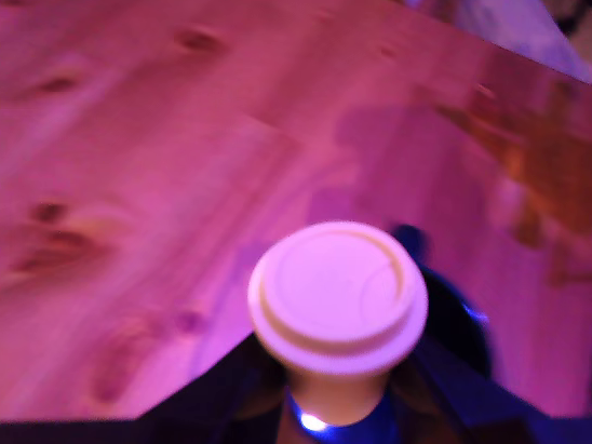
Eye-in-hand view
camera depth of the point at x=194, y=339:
0.267 metres
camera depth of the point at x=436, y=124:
0.379 metres
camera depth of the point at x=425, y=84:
0.403 metres
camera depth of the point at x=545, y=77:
0.429 metres
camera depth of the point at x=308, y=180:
0.334 metres
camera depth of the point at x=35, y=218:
0.292 metres
